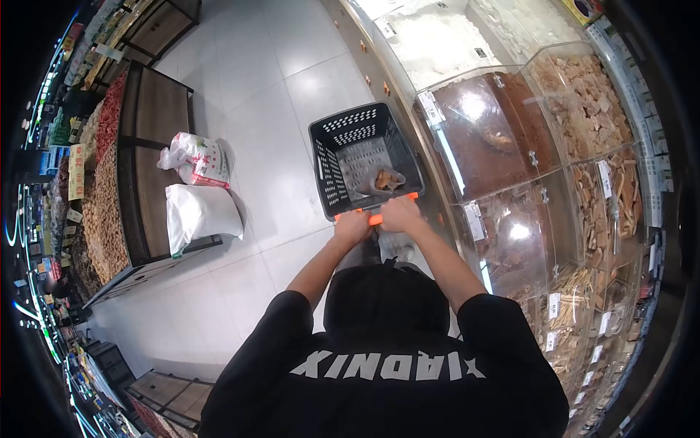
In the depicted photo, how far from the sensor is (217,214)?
49.56 inches

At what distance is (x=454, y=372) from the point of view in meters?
0.217

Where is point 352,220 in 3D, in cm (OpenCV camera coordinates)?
(-0.6, -0.6, 57.5)

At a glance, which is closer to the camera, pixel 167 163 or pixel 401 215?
pixel 401 215

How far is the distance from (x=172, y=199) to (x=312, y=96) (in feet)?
3.952

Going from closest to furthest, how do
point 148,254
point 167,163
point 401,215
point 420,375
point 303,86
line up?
point 420,375, point 401,215, point 148,254, point 167,163, point 303,86

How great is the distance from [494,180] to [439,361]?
468 millimetres

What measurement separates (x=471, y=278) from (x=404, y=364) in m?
0.215

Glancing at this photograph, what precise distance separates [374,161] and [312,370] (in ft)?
3.995

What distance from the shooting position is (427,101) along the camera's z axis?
0.538 meters

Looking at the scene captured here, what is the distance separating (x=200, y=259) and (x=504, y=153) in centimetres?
204.8

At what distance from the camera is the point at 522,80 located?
1.513ft

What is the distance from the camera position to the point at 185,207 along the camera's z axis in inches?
42.92

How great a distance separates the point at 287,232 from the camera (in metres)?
1.478

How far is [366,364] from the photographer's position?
0.245 metres

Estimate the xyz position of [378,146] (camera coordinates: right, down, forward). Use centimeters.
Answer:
(14.0, -46.2, 130.2)

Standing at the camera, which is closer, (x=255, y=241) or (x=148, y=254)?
(x=148, y=254)

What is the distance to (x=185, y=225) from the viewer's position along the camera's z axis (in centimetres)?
108.9

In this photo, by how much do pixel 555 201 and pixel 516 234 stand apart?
215 millimetres

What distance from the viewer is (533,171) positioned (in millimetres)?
479

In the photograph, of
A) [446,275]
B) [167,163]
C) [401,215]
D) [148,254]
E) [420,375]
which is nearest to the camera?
[420,375]

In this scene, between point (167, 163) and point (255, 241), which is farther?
point (255, 241)

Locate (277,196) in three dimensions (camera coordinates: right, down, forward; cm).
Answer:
(-53.8, -18.4, 149.7)
